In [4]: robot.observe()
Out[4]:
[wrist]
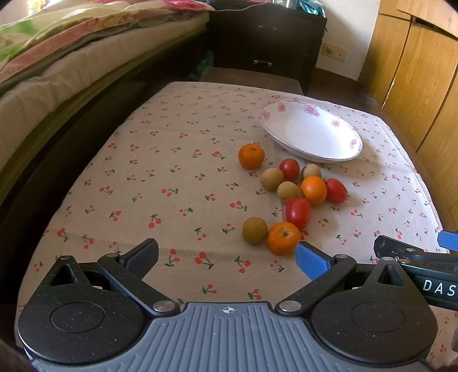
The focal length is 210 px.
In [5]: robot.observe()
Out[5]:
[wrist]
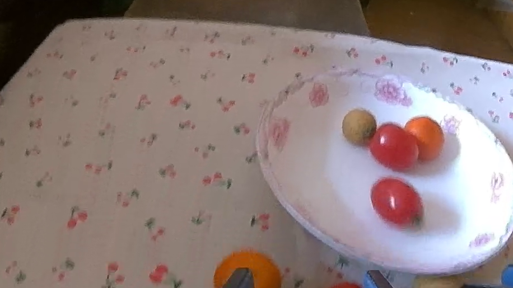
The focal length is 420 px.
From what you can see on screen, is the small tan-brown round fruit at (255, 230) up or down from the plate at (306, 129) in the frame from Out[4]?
Down
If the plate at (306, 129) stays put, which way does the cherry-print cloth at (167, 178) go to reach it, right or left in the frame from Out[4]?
Right
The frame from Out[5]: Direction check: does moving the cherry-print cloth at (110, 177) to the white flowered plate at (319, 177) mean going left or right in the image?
Right
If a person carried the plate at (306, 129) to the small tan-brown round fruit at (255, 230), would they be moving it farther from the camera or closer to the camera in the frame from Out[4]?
Closer
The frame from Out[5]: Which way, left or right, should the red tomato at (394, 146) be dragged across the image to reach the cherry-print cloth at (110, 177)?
Left
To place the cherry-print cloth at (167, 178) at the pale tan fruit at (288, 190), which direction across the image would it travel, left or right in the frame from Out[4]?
Right
